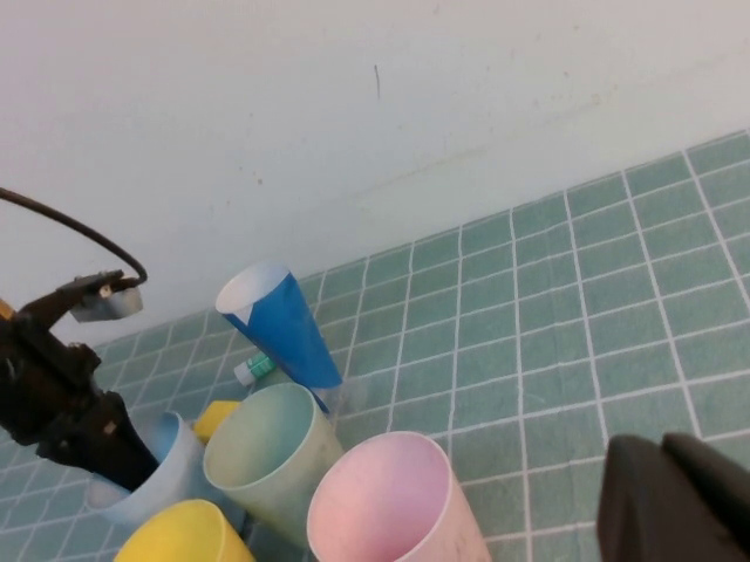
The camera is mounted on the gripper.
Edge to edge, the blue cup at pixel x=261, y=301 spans 1.7 inches.
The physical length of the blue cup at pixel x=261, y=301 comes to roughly 4.4 inches.
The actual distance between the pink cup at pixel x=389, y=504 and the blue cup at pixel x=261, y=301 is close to 6.2 inches.
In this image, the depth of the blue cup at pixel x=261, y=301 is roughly 18.4 inches.
